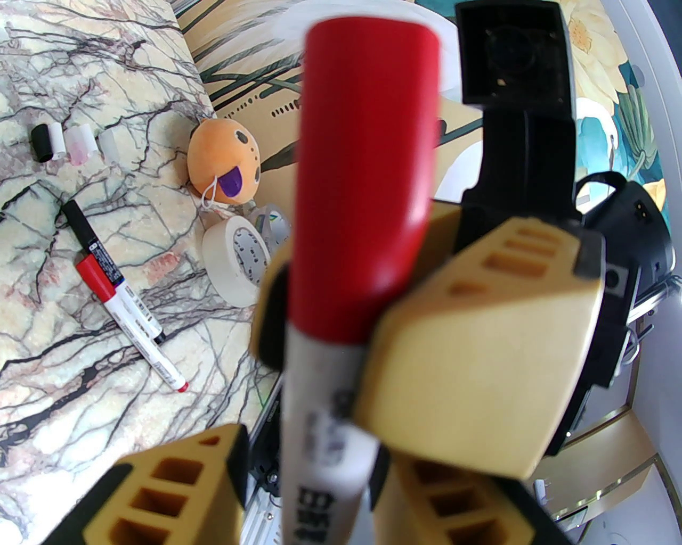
Is the separation between the spot at 163,135 and the camera under 200 mm?
No.
depth from camera for the spot at 157,476
Roughly is fine.
It's about 60 mm away.
Where along the depth axis is the spot at 141,335, counting from the camera? Roughly is fine.
The spot at 141,335 sits about 260 mm away.
